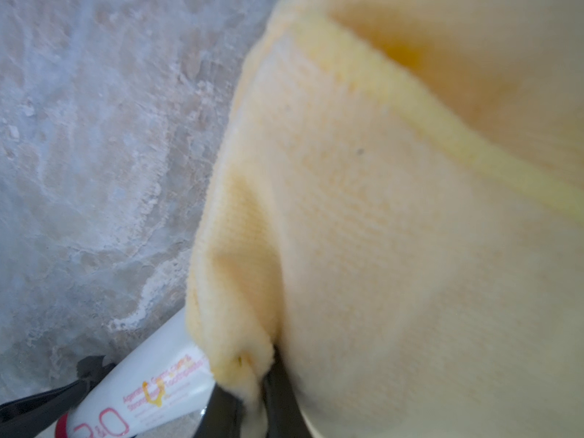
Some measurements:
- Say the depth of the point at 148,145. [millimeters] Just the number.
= 91
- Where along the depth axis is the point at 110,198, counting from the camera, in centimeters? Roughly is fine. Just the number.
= 10
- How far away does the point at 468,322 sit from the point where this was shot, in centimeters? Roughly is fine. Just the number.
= 7
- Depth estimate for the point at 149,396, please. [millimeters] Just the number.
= 110
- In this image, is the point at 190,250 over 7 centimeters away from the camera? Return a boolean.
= True
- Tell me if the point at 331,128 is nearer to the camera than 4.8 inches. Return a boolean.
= True
